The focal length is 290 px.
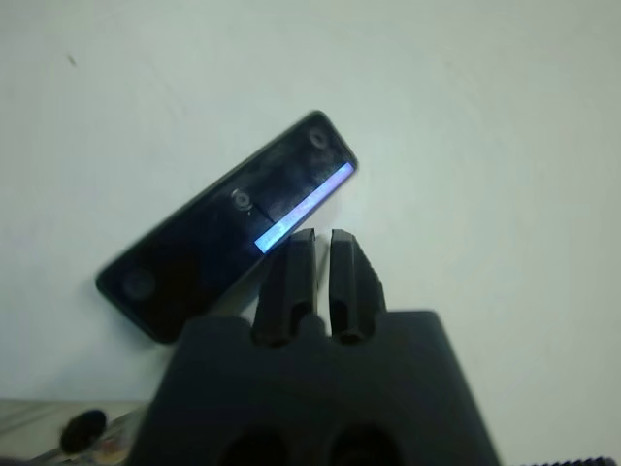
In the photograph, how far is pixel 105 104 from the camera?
8.6 centimetres

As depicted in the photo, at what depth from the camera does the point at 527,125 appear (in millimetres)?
179

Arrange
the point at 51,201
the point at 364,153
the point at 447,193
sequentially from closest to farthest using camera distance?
the point at 51,201 < the point at 364,153 < the point at 447,193

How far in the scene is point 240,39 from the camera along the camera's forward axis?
105 millimetres

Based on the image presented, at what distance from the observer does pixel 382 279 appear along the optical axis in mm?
126

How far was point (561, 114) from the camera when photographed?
0.199 m

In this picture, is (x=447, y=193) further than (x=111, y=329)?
Yes

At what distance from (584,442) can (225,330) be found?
0.271 metres

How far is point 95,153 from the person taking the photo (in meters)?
0.085

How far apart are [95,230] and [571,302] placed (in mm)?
262

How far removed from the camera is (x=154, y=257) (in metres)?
0.082

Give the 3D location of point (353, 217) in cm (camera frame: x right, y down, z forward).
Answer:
(1.4, -1.3, 12.2)

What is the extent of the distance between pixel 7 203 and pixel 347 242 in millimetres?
97

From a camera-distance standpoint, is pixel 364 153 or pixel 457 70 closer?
pixel 364 153

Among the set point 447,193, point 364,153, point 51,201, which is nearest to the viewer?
point 51,201

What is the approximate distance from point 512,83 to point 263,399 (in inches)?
8.68

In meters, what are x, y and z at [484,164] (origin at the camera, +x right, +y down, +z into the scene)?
(0.091, -0.047, 0.159)

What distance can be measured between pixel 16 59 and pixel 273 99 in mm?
77

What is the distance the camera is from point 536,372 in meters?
0.170

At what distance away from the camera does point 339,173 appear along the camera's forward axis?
108mm

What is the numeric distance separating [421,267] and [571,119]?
18.1 cm

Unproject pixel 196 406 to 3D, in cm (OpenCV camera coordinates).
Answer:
(-2.1, 2.6, 4.8)

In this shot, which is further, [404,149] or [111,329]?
[404,149]
